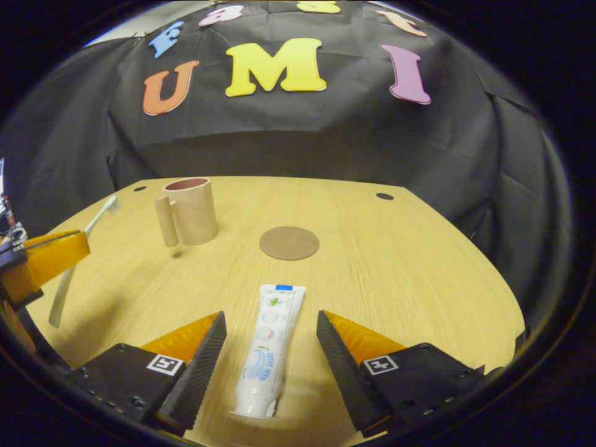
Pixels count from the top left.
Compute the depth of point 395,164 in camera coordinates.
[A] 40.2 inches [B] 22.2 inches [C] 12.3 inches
[B]

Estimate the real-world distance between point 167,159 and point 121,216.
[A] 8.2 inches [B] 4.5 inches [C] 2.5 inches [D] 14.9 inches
[D]

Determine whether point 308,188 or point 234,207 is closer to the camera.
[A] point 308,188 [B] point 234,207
[B]

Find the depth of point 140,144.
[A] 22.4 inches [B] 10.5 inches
[A]

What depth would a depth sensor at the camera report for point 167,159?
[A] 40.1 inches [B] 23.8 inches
[B]

